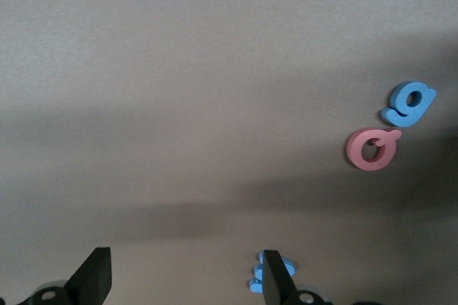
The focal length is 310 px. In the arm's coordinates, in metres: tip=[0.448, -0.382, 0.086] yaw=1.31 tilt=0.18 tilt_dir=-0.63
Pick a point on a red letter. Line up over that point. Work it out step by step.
Red letter: pixel (374, 149)
Spot straight below the gripper: (200, 199)
Offset right in the picture ≈ 0.135 m
Offset up in the picture ≈ 0.042 m
Picture right, in the arm's axes = (cos(yaw), sin(yaw)) = (cos(1.31), sin(1.31)) = (0.258, 0.966)
Picture up, in the arm's axes = (-sin(yaw), cos(yaw)) = (-0.966, 0.258)
Move = offset right × picture right + offset up × picture up = 0.135 × (0.258, 0.966) + 0.042 × (-0.966, 0.258) = (-0.006, 0.141) m
New position = tip + move = (0.448, -0.382) + (-0.006, 0.141) = (0.442, -0.241) m
Distance to move = √((-0.006)² + 0.141²) = 0.141 m
Lined up already (within 0.02 m)? 0.141 ≥ 0.02, so no
